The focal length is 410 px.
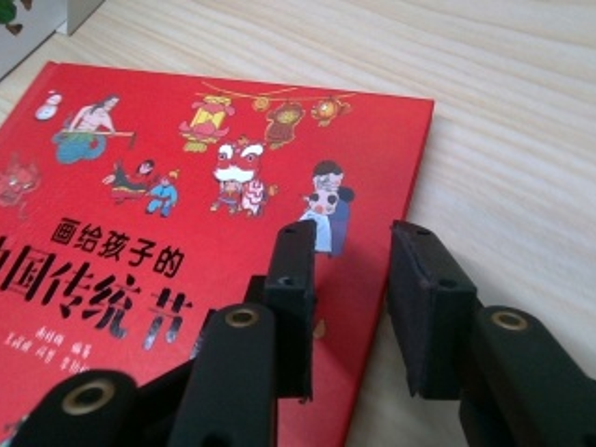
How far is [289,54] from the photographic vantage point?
0.168m

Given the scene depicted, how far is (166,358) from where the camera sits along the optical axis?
0.316ft

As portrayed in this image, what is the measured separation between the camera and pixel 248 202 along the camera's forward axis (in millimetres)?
115

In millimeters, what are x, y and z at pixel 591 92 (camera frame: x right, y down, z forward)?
(96, -43, 128)

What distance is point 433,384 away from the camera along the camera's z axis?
7.2cm

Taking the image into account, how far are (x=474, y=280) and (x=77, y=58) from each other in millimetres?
206

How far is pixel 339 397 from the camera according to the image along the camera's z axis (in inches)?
3.35

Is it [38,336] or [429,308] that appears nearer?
[429,308]

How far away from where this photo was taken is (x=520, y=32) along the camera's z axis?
5.66 inches

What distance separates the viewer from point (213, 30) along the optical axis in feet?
0.608

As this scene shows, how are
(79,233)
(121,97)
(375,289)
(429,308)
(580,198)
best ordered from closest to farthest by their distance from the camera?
1. (429,308)
2. (375,289)
3. (580,198)
4. (79,233)
5. (121,97)

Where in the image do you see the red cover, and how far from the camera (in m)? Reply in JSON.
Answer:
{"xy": [133, 215], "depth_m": 0.139}

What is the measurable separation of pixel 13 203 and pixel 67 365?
0.235ft

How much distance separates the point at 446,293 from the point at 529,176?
77 mm

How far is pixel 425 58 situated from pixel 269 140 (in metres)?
0.071

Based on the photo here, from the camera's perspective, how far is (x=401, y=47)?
0.507 ft

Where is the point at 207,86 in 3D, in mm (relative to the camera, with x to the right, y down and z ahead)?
(-34, -52, 154)

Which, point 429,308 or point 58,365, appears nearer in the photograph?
point 429,308
